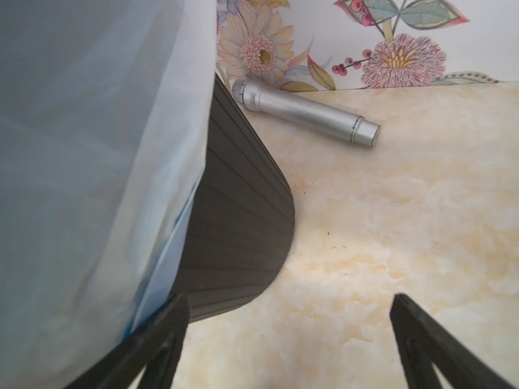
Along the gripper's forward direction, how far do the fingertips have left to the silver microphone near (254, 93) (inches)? Around 11.0in
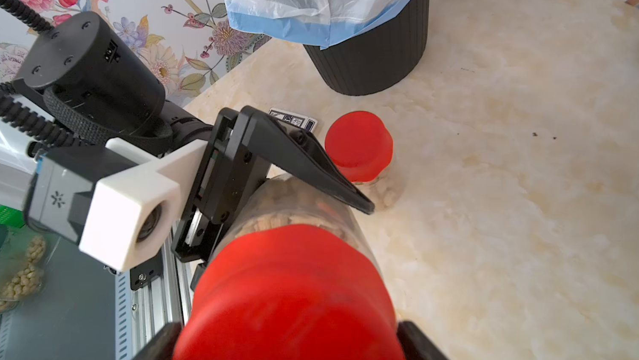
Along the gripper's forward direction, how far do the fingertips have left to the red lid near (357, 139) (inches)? Around 8.8in
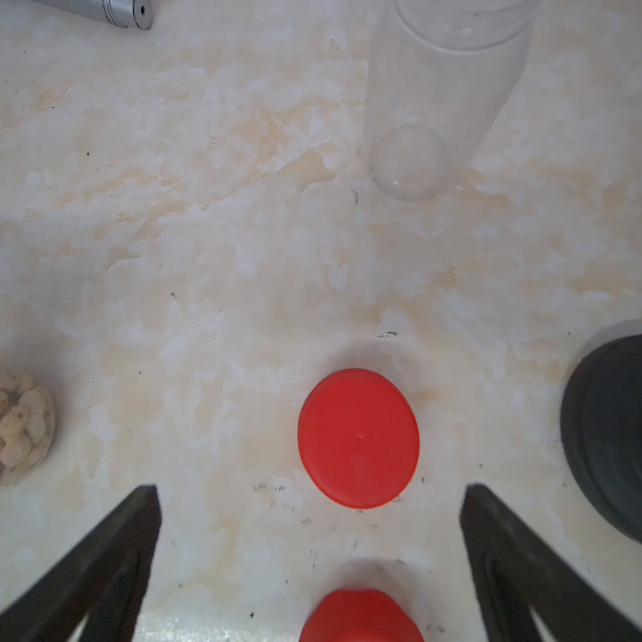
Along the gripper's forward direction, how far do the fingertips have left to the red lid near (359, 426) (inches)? Around 3.4in
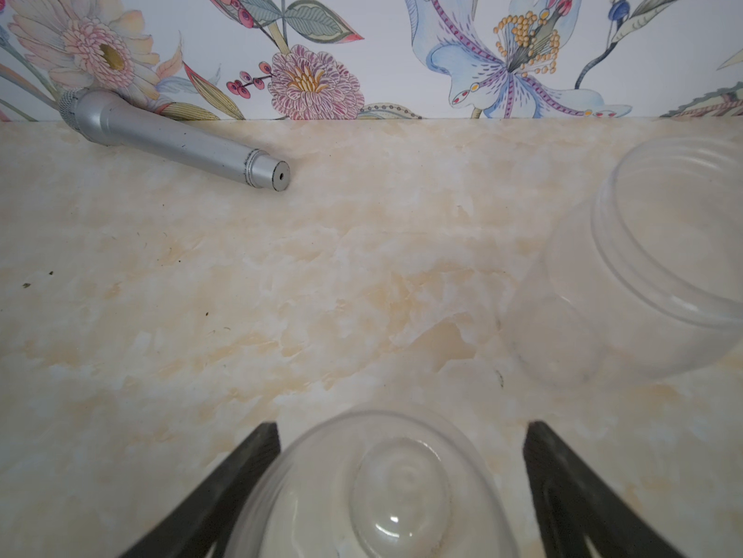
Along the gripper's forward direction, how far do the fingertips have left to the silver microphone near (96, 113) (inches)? Around 9.7in
